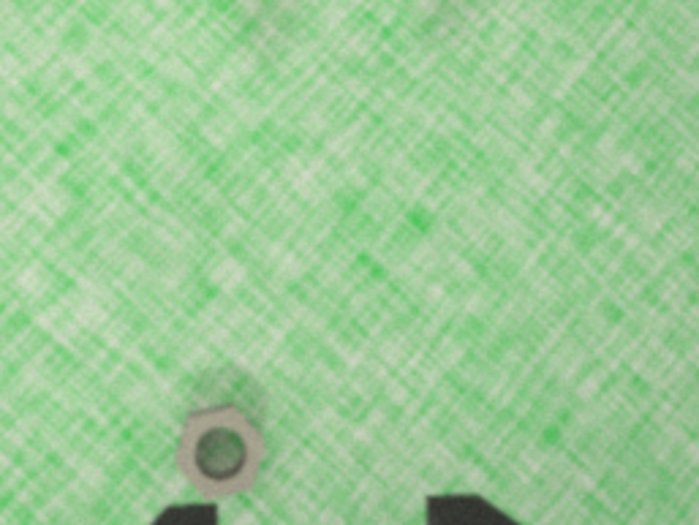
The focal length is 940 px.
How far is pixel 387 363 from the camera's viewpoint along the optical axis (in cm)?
25.0

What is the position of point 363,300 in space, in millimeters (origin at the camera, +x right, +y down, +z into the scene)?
(3, 9, 248)

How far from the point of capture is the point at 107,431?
23.6 cm

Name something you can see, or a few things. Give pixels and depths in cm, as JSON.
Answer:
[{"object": "nut", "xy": [229, 477], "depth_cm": 23.3}]

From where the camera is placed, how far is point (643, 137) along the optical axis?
26.3cm

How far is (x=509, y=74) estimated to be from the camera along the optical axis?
257 millimetres

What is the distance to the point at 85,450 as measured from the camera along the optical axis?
0.235 metres

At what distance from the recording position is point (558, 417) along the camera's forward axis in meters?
0.258

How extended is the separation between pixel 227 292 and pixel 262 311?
1.0cm

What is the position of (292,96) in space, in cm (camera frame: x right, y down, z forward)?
(-1.5, -4.4, 24.5)

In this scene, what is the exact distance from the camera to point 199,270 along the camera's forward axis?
0.789 ft

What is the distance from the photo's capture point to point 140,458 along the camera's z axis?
23.7 cm
